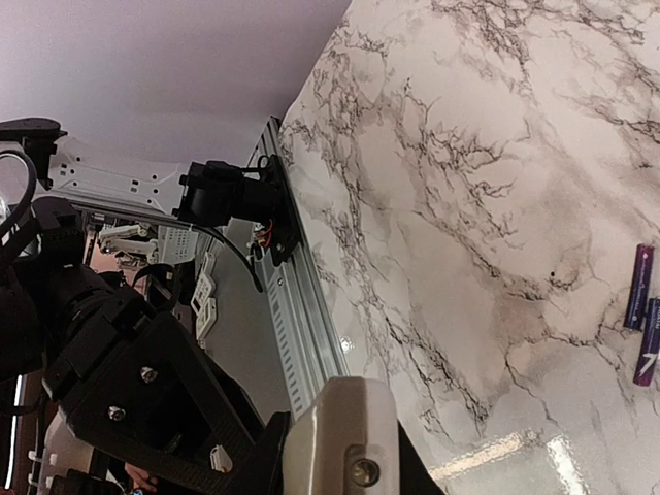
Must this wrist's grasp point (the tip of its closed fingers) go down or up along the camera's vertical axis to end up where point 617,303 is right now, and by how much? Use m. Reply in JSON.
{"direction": "up", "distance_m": 0.020}

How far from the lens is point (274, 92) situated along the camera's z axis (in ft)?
2.008

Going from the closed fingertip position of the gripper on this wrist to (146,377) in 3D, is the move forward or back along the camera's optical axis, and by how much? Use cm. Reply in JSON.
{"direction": "forward", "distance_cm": 2.8}

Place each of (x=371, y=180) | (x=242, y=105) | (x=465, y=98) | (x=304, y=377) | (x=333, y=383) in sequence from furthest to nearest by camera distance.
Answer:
(x=242, y=105) → (x=304, y=377) → (x=371, y=180) → (x=465, y=98) → (x=333, y=383)

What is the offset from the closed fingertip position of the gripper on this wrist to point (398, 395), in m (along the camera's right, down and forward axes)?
(0.060, 0.071, 0.174)

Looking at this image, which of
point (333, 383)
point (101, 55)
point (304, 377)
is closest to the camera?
point (333, 383)

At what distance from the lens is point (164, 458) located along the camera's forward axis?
4.14 inches

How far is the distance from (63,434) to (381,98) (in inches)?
15.36

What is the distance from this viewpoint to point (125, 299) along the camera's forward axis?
13.7 centimetres

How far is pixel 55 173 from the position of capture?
0.363m

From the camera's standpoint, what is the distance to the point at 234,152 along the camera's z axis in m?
0.696

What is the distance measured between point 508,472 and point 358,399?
19.1 centimetres

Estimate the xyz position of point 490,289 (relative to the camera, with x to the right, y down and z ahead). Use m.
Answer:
(0.111, 0.029, 0.215)

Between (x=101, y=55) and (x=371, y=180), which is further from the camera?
(x=101, y=55)

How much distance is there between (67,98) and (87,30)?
139 millimetres

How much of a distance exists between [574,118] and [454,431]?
0.732 feet

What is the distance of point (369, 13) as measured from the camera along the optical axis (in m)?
0.403

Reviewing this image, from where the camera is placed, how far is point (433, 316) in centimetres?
25.4

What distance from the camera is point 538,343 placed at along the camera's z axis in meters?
0.177

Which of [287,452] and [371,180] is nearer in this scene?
[287,452]

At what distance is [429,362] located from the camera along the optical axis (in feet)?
0.813

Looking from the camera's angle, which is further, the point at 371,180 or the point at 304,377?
the point at 304,377

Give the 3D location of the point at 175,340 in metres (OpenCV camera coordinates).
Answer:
(-0.058, 0.038, 0.130)

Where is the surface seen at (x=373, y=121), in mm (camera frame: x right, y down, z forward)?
(55, -131, 360)

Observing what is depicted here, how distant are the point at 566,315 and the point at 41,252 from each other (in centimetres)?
32.9

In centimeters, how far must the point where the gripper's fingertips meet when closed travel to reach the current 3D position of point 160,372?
7.3

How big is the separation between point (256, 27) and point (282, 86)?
125mm
